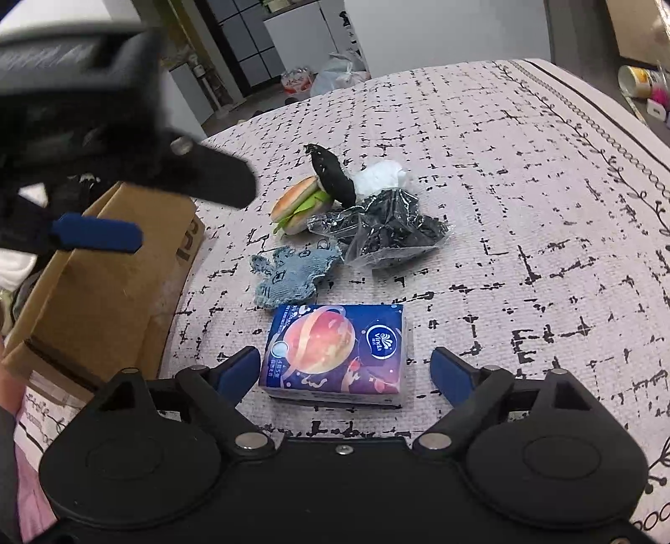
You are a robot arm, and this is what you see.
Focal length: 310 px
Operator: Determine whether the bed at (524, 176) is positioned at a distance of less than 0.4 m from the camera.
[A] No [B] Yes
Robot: B
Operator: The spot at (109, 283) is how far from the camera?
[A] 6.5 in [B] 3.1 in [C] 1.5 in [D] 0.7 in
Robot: A
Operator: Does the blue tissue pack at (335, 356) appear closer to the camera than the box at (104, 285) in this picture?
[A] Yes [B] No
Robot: A
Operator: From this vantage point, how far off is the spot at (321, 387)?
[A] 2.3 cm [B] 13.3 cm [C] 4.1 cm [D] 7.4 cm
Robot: B
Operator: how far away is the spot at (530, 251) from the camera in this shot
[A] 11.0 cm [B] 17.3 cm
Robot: B
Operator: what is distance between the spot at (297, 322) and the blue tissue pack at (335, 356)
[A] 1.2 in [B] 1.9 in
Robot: A
